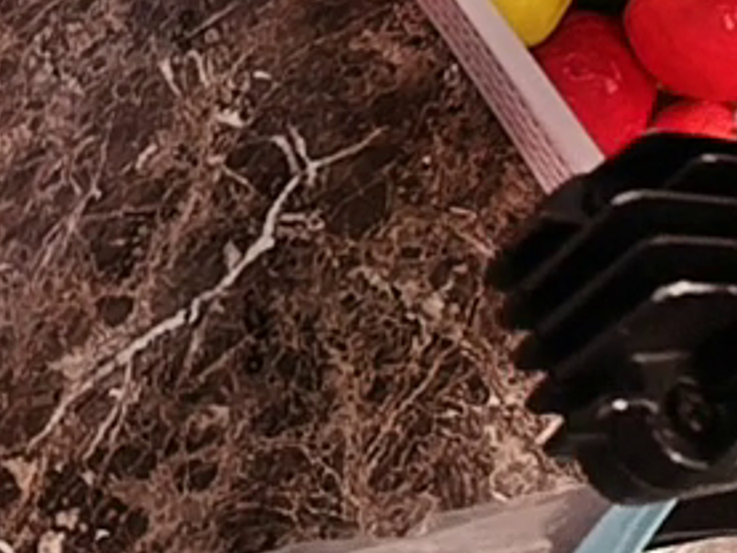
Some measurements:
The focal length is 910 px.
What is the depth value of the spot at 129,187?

42.7 centimetres

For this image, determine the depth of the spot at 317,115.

45.5 centimetres

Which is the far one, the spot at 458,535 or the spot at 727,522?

the spot at 458,535

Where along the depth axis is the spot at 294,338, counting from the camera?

40.9 centimetres

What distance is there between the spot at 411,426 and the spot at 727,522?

25.6 centimetres

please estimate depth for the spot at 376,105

46.2 centimetres

